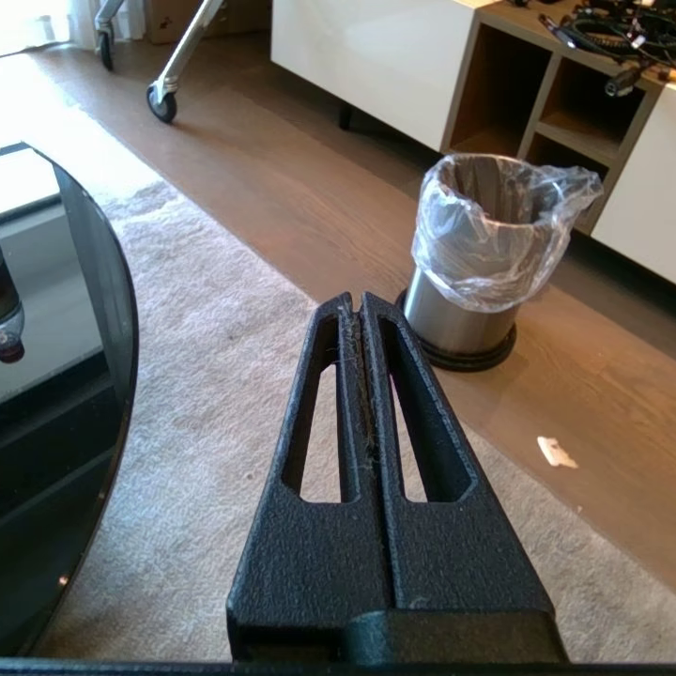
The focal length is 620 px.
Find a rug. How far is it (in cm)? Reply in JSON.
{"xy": [225, 313], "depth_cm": 114.6}
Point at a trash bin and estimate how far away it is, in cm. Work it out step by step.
Position in the image: (501, 205)
Endpoints: (477, 370), (517, 160)
Size in pixels = sqrt((517 - 477)^2 + (370 - 160)^2) = 214 px
Actual size ≈ 35.5 cm
Distance from the camera = focal length * actual size / size in pixels = 620 * 35.5 / 214 = 102.9 cm
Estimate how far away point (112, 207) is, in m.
1.34
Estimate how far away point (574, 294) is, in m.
1.24
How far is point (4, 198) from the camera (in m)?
0.59
